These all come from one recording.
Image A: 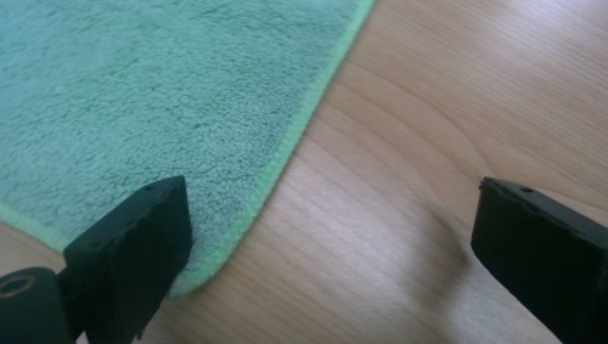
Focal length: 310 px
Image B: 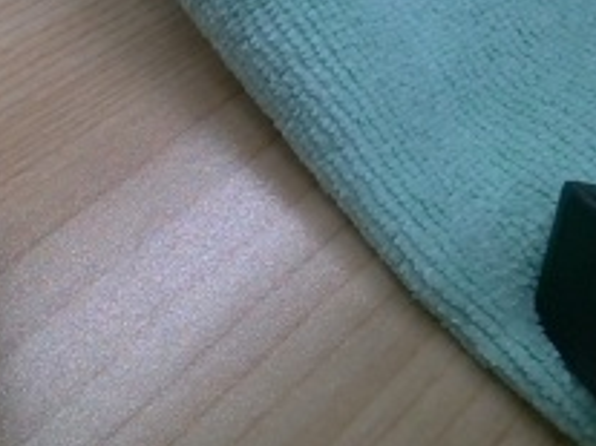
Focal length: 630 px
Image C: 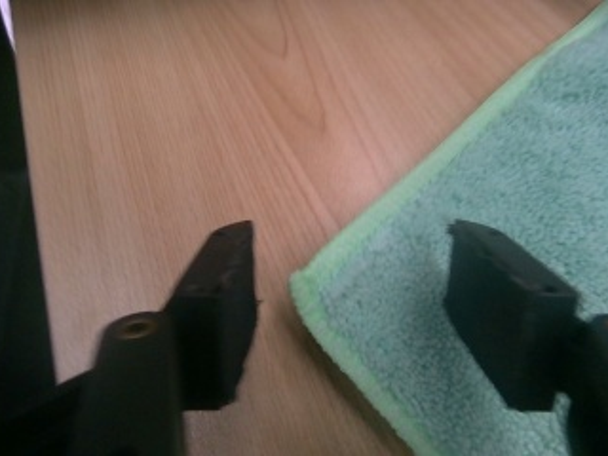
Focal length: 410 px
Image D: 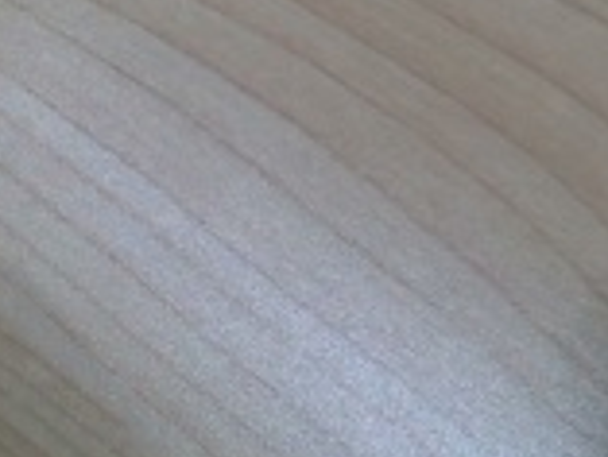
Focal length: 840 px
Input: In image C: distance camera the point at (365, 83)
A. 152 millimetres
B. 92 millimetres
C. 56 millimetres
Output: A. 152 millimetres
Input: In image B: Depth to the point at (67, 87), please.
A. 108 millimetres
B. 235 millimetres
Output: A. 108 millimetres
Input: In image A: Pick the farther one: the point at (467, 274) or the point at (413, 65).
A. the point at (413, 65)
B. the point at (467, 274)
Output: A. the point at (413, 65)
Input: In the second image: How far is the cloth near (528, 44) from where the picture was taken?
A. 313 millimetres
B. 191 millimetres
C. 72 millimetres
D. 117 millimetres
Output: D. 117 millimetres
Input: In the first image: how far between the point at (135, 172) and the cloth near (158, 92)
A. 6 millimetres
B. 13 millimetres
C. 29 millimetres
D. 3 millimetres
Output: C. 29 millimetres
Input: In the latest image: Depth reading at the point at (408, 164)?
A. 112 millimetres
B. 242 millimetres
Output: A. 112 millimetres
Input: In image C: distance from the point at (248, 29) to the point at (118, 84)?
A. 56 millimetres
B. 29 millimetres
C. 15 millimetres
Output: A. 56 millimetres
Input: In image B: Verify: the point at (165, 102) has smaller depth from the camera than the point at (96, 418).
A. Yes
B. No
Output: B. No
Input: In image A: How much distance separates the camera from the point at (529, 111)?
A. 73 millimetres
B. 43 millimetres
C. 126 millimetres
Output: C. 126 millimetres
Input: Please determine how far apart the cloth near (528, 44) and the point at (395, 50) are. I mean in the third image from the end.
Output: 27 millimetres
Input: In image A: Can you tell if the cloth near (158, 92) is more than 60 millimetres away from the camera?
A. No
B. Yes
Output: B. Yes
